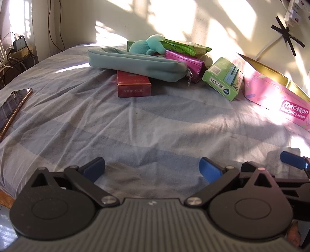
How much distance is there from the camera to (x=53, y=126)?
17.6 cm

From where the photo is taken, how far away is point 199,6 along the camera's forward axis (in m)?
0.37

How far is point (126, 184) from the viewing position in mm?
134

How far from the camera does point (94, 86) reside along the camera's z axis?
0.25 metres

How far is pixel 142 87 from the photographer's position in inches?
9.03

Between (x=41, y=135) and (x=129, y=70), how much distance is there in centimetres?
18.5

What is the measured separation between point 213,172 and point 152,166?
0.07m

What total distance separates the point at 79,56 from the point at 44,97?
0.824ft

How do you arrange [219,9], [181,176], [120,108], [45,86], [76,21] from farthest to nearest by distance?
1. [76,21]
2. [219,9]
3. [45,86]
4. [120,108]
5. [181,176]

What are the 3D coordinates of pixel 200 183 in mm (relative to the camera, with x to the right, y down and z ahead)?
(52, 63, 139)

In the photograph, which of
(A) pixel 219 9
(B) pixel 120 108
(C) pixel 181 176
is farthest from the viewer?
(A) pixel 219 9

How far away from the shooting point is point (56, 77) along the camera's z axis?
0.28m

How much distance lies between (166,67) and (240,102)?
179mm

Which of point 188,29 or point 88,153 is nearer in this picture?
point 88,153

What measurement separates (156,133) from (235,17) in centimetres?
54.8

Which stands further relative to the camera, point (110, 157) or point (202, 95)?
point (202, 95)

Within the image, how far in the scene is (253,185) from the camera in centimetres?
6.2

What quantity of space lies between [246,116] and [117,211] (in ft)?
0.88

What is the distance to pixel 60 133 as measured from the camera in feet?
0.55

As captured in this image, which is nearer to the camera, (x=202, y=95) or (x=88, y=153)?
(x=88, y=153)

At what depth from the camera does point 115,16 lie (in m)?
0.45

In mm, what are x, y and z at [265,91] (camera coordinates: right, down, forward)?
(258, -75, 243)

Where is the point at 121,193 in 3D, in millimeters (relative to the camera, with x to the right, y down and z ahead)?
(-29, 66, 126)
